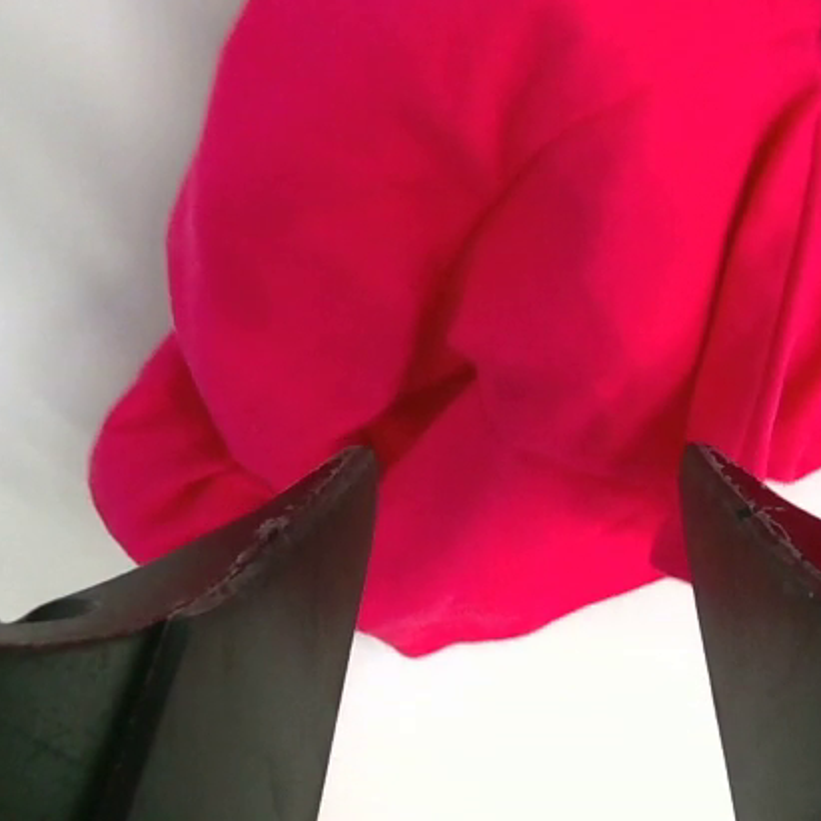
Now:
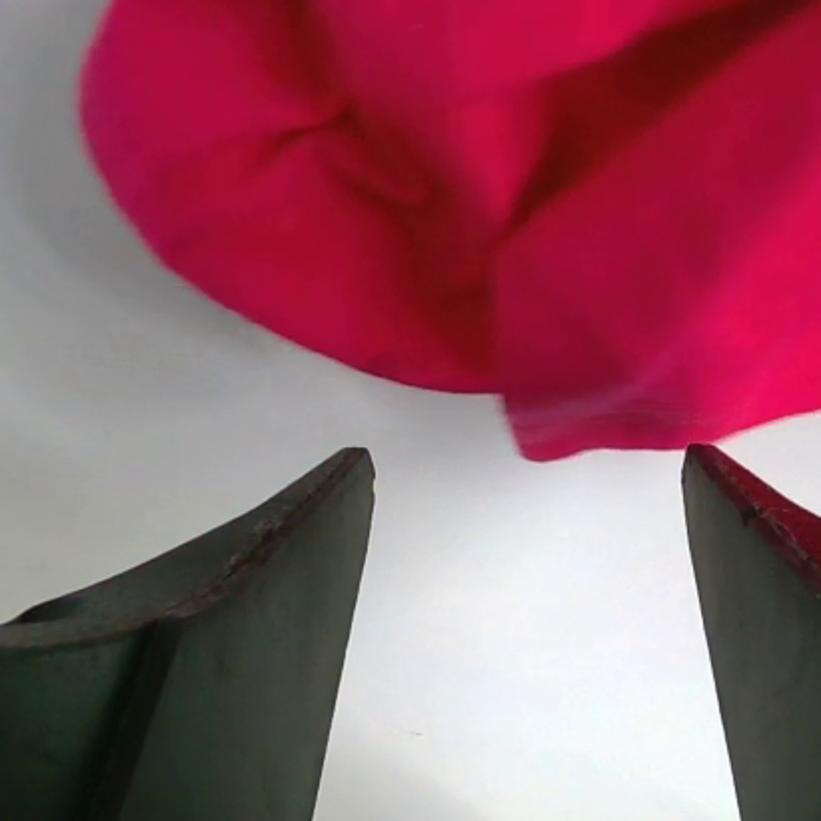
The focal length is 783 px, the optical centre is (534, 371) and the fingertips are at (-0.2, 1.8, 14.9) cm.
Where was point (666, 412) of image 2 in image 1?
[482, 615]
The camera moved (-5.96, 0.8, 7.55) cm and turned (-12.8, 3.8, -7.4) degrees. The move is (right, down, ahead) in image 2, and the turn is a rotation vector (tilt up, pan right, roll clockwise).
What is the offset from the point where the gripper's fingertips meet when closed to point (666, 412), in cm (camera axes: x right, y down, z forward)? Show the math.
In image 1: (482, 615)
Lens distortion: small
Without the rotation = (482, 615) rotated by (12.8, -3.8, 7.4) degrees = (414, 423)
Shift in x = 414 − 666 = -252 px
Pixels from centre = 414 − 534 = -120 px
Depth = (focal length × move right − pixels from centre × move ahead) / shift = (783 × (-5.96) − (-120) × 7.55) / (-252) = (-4666.68 − (-906)) / (-252) = -3760.68 / (-252) = 14.9 cm
Right of the camera = (x − centre x) × depth / focal length = (666 − 534) × 14.9 / 783 = 2.5 cm
Down from the camera = (y − centre y) × depth / focal length = (412 − 371) × 14.9 / 783 = 0.8 cm
Offset = (right, down, depth) − fingertips = (2.5, 0.8, 14.9) − (-0.2, 1.8, 14.9) = (2.7, -1.0, 0.0) cm
Would the fingertips close on that exact spot? maybe
